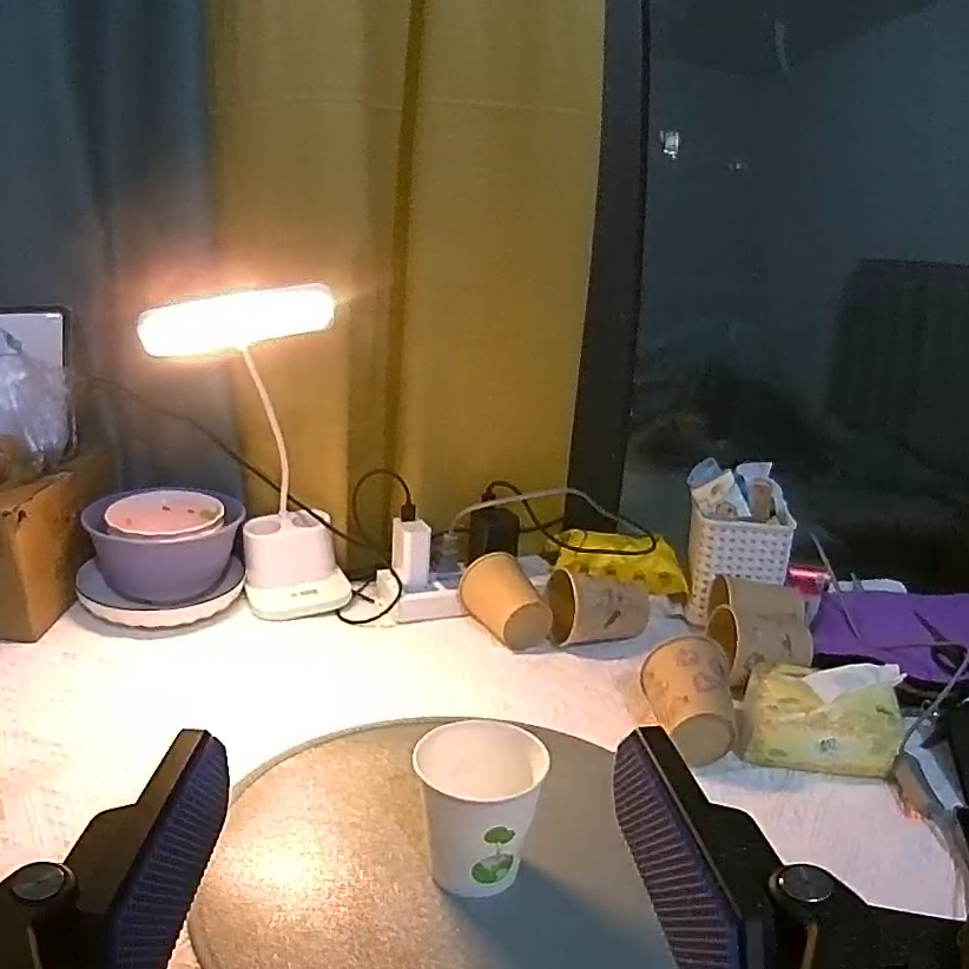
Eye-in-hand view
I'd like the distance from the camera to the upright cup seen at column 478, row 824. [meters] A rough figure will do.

0.35 metres

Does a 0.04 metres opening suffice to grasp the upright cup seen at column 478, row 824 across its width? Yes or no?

no

